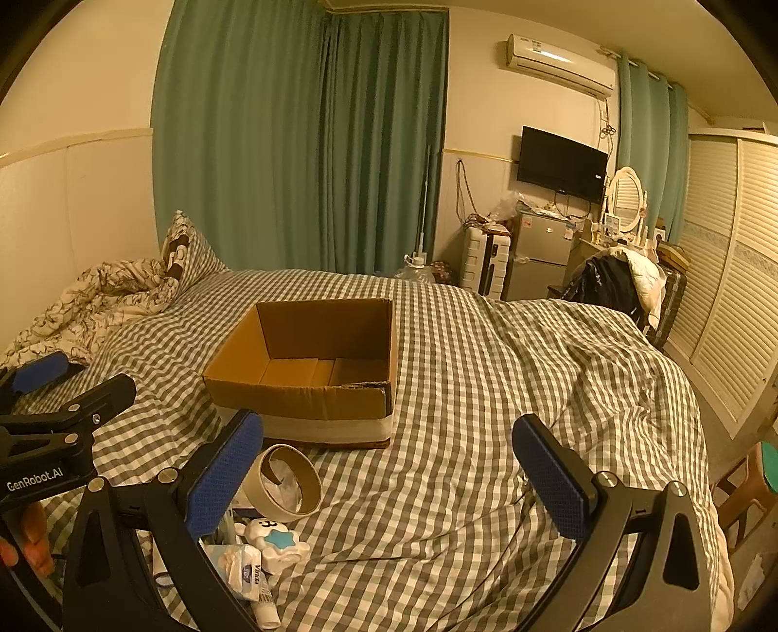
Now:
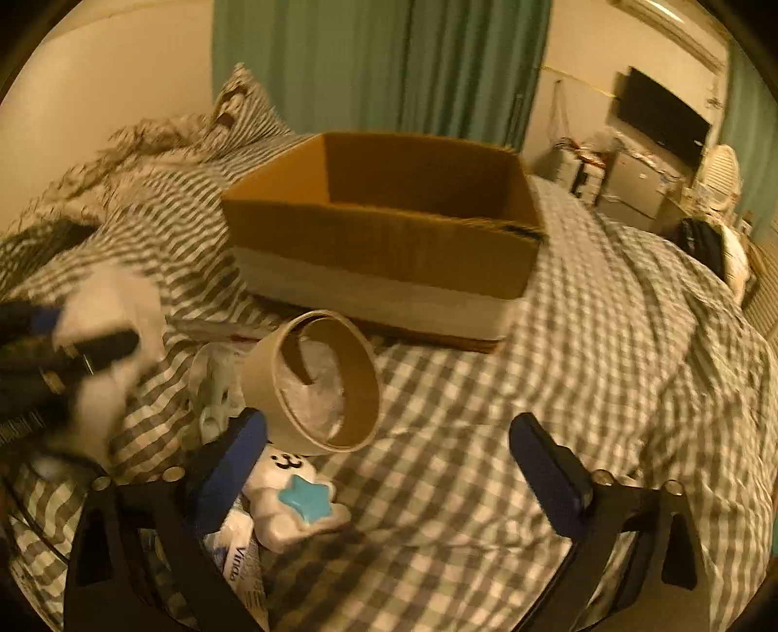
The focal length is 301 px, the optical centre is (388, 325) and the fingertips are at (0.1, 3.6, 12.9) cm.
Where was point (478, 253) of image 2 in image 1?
[354, 401]
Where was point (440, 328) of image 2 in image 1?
[348, 440]
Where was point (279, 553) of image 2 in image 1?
[279, 574]
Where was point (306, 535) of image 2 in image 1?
[289, 561]
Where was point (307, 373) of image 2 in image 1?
[276, 478]
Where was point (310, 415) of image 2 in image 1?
[283, 501]
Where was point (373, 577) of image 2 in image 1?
[332, 578]
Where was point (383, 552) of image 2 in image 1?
[336, 565]
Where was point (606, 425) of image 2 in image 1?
[481, 475]
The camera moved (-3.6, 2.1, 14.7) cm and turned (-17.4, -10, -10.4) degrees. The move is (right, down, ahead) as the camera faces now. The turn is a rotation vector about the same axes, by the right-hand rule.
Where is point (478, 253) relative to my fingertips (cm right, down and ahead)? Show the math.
Same point in image 1: (354, 401)
Lens distortion: too large to triangulate
Estimated depth ≈ 15.6 cm
Right of the camera ≈ 4.9 cm
Down from the camera ≈ -4.0 cm
Offset = (right, down, depth) - fingertips = (4.9, -4.0, 15.6) - (0.1, 3.6, 12.9) = (4.8, -7.6, 2.7) cm
Would closing now pinch that exact spot? no
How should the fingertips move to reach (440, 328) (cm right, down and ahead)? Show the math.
Same point in image 1: (348, 440)
Lens distortion: too large to triangulate
Estimated depth ≈ 20.8 cm
Right of the camera = (x - centre x) * depth / focal length = (440 - 388) * 20.8 / 301 = 3.6 cm
Down from the camera = (y - centre y) * depth / focal length = (328 - 325) * 20.8 / 301 = 0.2 cm
Offset = (right, down, depth) - fingertips = (3.6, 0.2, 20.8) - (0.1, 3.6, 12.9) = (3.5, -3.4, 7.9) cm
Would closing now pinch that exact spot? no
